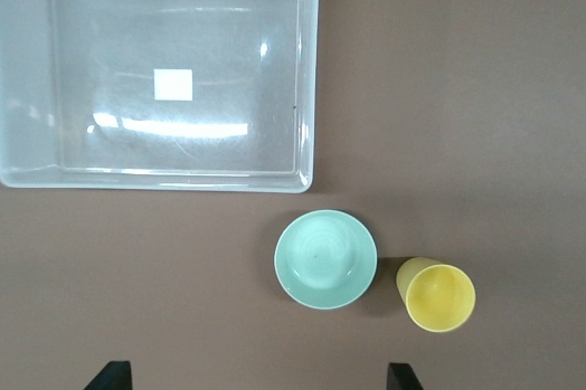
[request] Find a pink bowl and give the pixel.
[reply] can't see any pink bowl
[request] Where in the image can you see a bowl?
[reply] (325, 258)
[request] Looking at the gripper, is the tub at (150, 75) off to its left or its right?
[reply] left
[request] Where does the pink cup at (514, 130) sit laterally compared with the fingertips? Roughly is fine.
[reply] not found
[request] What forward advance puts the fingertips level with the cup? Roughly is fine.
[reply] ~352 millimeters
